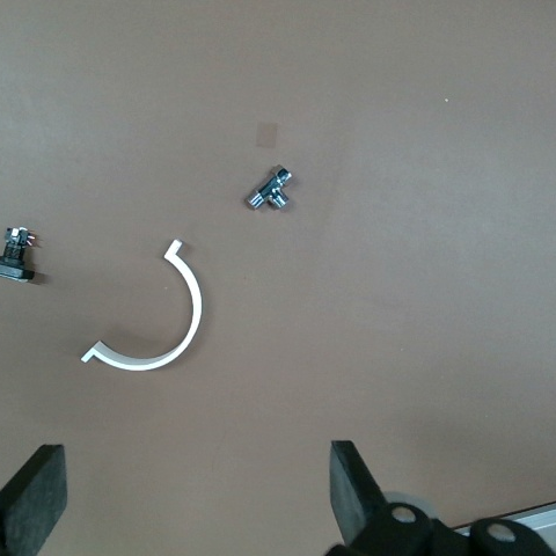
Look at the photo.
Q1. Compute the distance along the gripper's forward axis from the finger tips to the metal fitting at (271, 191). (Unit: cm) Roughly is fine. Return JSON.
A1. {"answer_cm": 38}

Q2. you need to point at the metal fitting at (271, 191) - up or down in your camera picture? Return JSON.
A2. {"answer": "up"}

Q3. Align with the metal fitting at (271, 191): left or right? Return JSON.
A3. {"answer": "right"}

